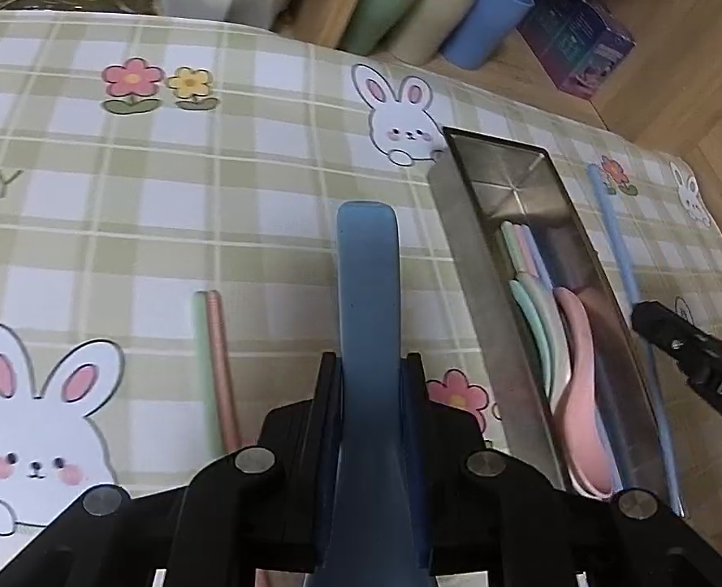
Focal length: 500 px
Find the depth of the point at (498,413).
1) 15 cm
2) 27 cm

2

Find the depth of the point at (298,516).
1) 7 cm
2) 2 cm
3) 4 cm
4) 3 cm

1

Find the depth of the point at (175,462).
1) 32 cm
2) 19 cm

2

Find the depth of the blue spoon at (367,283).
1) 27 cm
2) 6 cm
3) 13 cm

3

Find the depth of the point at (254,156).
1) 52 cm
2) 16 cm
3) 9 cm
4) 29 cm

4

